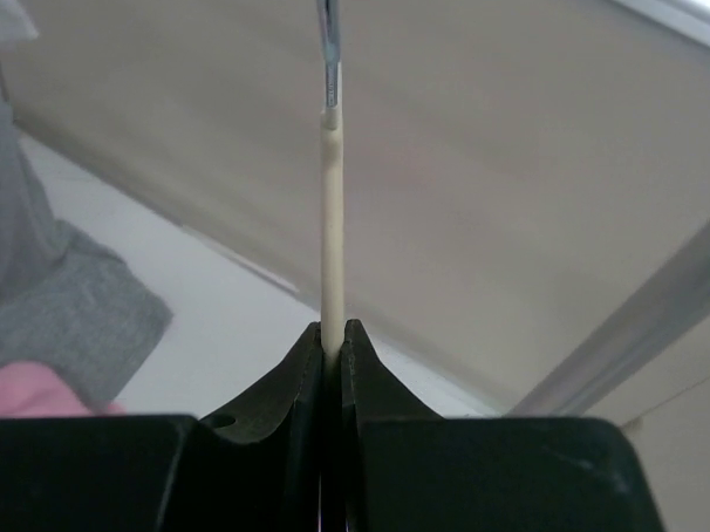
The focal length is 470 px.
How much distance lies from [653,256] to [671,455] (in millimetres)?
268

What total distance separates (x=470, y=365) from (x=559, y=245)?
274mm

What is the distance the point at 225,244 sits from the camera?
32.01 inches

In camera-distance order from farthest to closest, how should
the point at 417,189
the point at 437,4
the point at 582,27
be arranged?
the point at 417,189 > the point at 437,4 > the point at 582,27

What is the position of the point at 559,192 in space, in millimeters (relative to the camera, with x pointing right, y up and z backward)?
(234, 84, -530)

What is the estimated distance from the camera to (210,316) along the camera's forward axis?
2.316ft

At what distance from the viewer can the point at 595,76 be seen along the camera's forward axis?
448mm

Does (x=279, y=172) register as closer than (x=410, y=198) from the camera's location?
No

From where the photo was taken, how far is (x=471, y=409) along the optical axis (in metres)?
0.760

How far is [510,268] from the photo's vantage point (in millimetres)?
618

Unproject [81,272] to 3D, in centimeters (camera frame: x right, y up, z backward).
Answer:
(-40.3, -1.0, -67.5)

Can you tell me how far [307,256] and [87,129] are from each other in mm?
455

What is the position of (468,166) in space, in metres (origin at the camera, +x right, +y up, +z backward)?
(0.136, 0.119, -0.560)

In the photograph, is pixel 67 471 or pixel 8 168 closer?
pixel 67 471

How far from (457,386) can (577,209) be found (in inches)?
14.81

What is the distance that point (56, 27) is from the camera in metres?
0.700

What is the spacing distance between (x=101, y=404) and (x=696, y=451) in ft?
2.402

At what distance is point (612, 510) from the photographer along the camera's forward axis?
29 millimetres

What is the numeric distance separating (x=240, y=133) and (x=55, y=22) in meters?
0.337

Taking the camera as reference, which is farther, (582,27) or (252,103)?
(252,103)

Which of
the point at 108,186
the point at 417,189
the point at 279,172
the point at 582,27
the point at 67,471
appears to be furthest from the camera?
the point at 108,186

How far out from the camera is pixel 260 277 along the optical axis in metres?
0.790

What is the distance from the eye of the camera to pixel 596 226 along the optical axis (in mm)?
535
